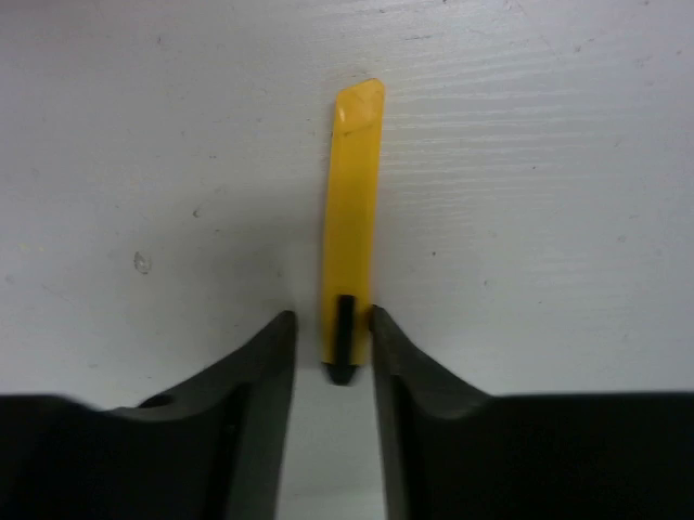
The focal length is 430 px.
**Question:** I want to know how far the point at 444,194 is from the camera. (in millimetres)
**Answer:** ~135 mm.

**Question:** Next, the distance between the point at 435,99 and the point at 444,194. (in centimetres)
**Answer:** ~2.9 cm.

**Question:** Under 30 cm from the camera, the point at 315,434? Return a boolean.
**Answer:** True

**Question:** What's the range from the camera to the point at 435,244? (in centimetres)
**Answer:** ~14.1 cm.

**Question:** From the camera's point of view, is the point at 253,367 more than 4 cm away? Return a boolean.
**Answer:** True

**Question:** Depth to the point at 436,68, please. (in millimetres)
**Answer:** ~122 mm.

